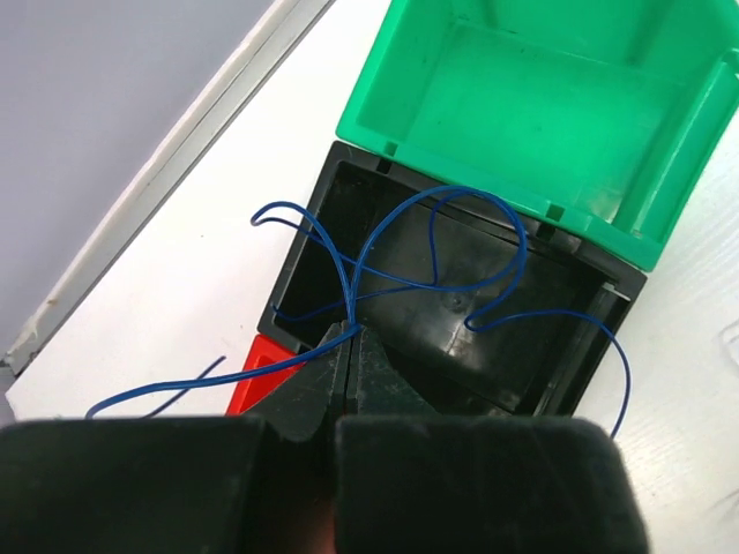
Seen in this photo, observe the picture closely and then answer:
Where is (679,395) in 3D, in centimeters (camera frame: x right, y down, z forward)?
(17.8, 6.5, 25.9)

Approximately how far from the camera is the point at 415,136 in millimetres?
310

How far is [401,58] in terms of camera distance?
257mm

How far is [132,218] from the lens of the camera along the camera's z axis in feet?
1.393

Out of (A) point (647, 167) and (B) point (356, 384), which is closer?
(B) point (356, 384)

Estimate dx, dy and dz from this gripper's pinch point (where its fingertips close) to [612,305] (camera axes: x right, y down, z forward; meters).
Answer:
(0.133, -0.005, 0.088)

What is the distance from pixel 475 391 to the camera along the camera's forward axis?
298 mm

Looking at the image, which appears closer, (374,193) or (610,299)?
(610,299)

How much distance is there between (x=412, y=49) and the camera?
263mm

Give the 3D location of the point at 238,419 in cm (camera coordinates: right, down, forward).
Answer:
(-1.0, 1.1, 3.5)

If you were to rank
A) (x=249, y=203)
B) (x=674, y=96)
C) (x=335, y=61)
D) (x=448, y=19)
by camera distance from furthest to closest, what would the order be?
1. (x=249, y=203)
2. (x=335, y=61)
3. (x=448, y=19)
4. (x=674, y=96)

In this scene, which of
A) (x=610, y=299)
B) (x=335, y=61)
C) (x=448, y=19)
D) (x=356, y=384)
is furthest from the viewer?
(x=335, y=61)

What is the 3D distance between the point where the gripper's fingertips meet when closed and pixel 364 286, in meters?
0.177

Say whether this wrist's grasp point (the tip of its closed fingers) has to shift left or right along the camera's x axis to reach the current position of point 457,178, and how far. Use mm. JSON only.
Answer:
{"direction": "right", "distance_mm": 49}

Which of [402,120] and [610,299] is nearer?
[610,299]

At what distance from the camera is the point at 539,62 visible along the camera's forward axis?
28.3cm

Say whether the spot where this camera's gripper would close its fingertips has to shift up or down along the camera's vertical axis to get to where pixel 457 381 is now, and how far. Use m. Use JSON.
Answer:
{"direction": "down", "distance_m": 0.049}

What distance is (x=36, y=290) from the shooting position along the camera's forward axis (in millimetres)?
448

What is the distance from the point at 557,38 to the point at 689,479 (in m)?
0.272

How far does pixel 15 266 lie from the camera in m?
0.406

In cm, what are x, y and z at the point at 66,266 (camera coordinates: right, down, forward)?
(-30.7, -1.8, 44.8)

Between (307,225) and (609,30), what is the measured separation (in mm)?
201

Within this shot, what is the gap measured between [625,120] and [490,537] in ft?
0.992

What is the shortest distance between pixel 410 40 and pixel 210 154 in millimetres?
202

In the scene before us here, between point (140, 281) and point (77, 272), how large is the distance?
0.330 feet

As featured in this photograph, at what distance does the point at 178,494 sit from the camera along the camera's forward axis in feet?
0.098

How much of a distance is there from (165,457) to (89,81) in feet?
1.222
